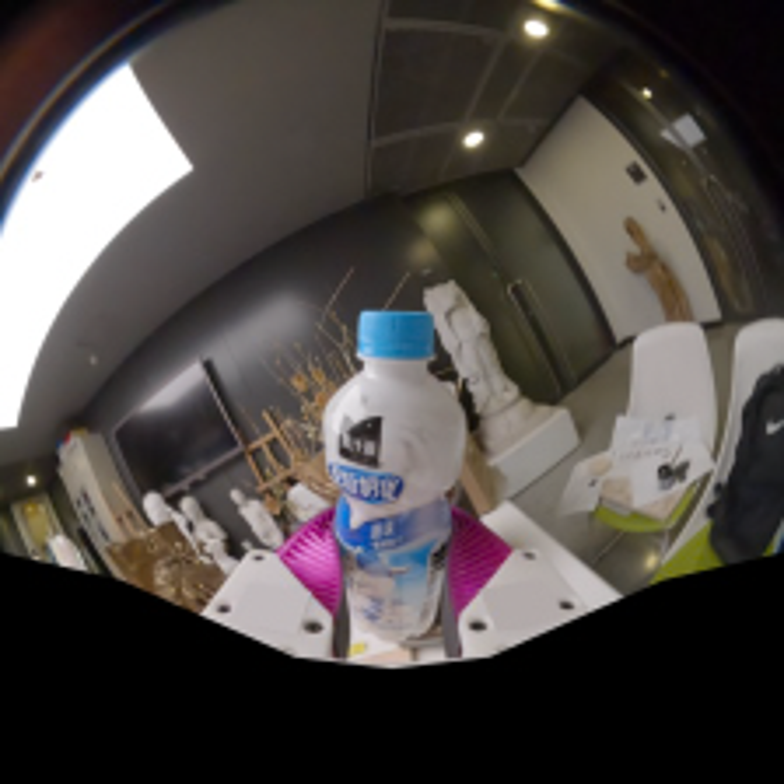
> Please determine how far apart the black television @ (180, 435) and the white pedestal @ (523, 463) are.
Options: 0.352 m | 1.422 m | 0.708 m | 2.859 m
2.859 m
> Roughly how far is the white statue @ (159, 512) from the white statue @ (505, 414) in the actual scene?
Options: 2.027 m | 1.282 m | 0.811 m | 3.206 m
3.206 m
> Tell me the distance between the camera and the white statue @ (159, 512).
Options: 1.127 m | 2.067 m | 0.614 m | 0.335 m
2.067 m
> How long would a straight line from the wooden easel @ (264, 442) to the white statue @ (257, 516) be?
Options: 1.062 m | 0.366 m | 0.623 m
0.623 m
